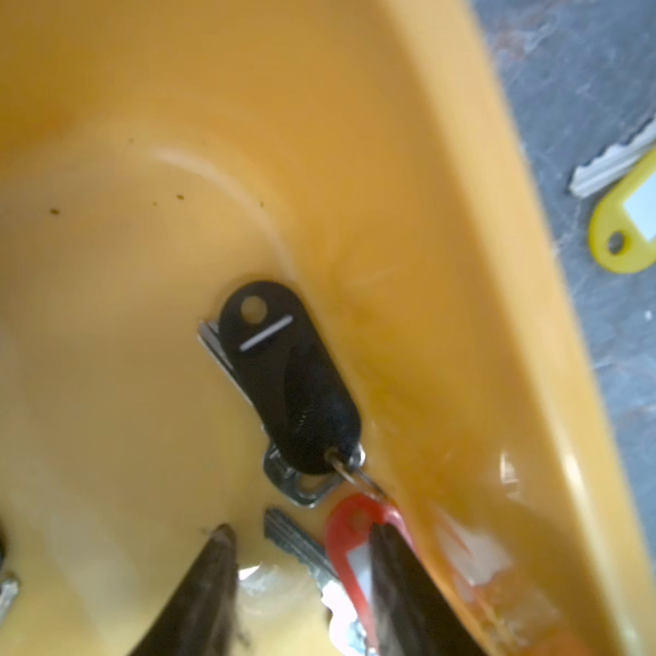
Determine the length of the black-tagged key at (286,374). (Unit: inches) 1.7 in
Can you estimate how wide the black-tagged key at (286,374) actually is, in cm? 2.2 cm
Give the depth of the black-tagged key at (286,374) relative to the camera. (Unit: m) 0.090 m
